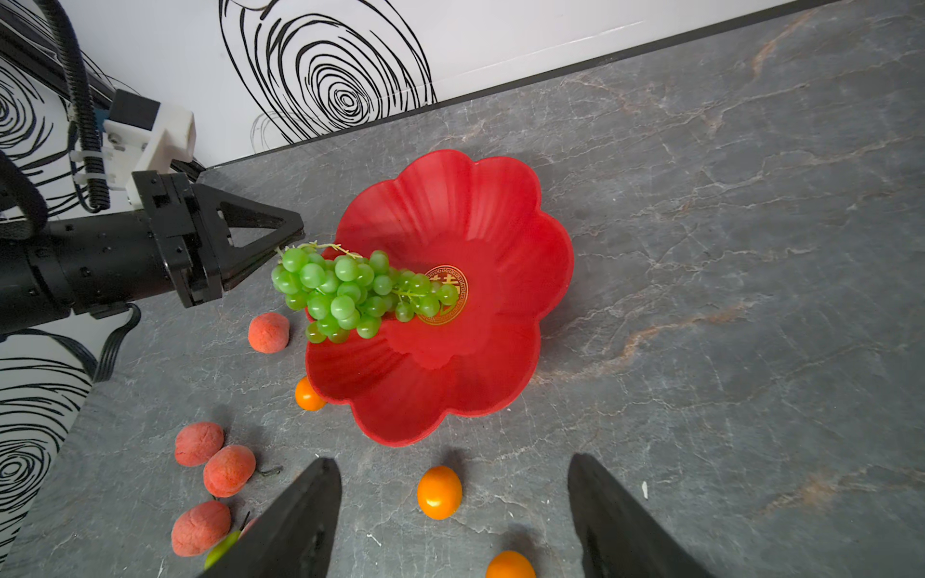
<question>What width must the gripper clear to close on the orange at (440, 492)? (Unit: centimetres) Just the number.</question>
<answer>3.2</answer>
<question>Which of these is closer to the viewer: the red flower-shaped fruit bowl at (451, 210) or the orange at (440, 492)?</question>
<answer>orange</answer>
